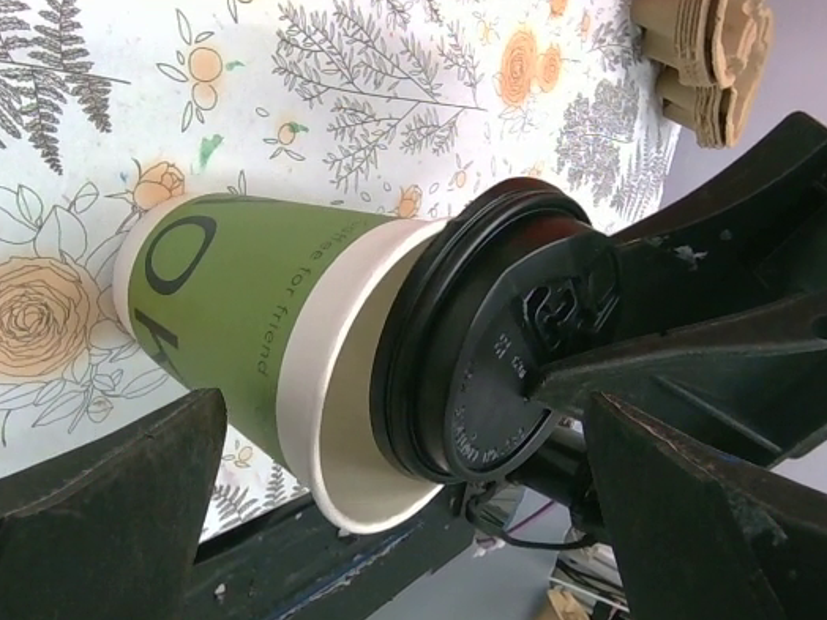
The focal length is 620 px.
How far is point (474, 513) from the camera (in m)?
0.479
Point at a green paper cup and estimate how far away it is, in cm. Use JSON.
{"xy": [259, 298], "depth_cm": 15.6}
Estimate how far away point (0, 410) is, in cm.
18.7
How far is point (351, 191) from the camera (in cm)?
28.0
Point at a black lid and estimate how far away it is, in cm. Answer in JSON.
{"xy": [494, 302], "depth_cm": 14.8}
